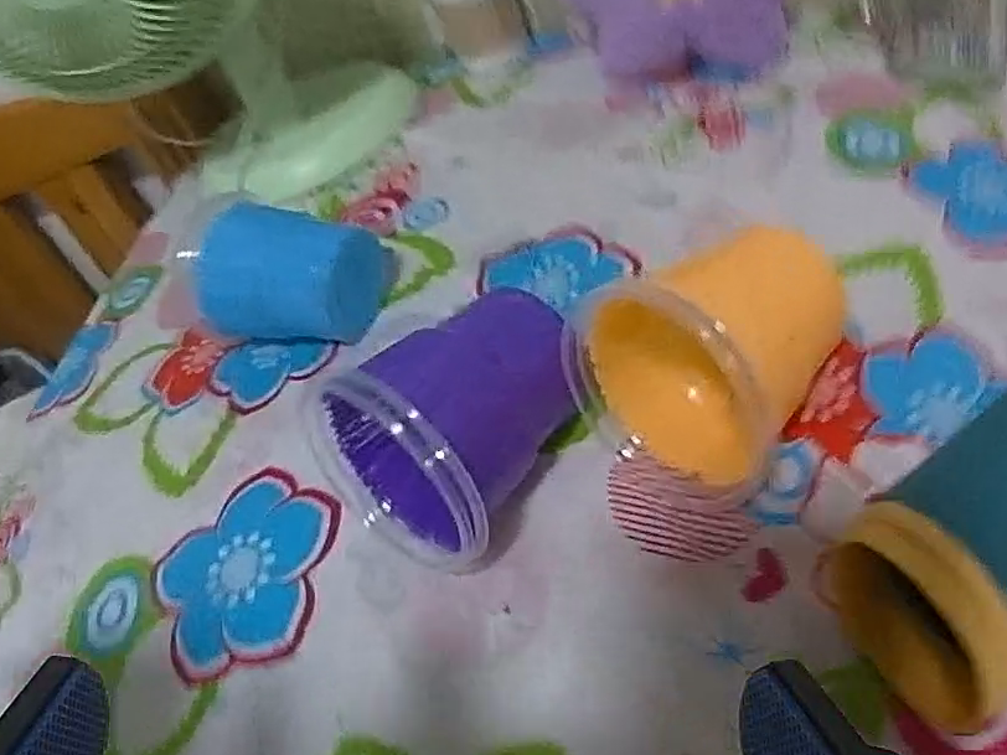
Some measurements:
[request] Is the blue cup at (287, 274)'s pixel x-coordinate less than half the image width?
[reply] Yes
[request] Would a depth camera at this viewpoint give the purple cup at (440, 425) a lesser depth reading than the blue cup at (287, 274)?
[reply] Yes
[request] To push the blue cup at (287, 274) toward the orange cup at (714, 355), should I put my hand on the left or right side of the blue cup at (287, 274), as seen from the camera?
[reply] Left
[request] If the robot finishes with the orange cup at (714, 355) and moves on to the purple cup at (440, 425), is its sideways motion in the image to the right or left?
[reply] Left
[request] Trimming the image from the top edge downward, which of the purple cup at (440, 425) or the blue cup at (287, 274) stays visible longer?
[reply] The purple cup
